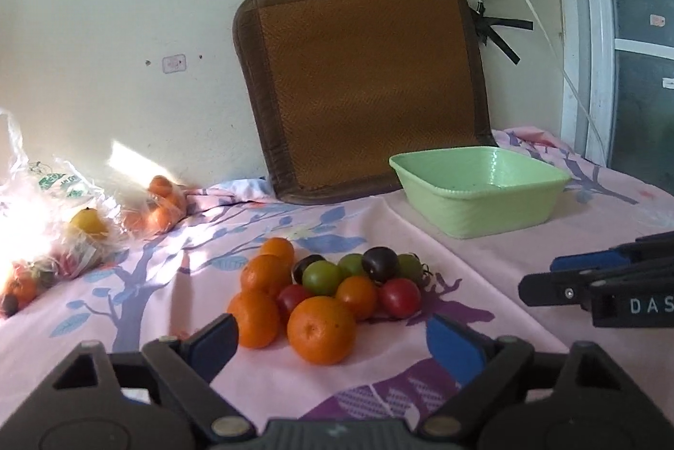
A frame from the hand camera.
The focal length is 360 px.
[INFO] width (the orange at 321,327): 4.2 centimeters
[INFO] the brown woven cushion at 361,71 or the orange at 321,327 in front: the orange
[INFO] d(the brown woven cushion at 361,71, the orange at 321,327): 41.7 centimeters
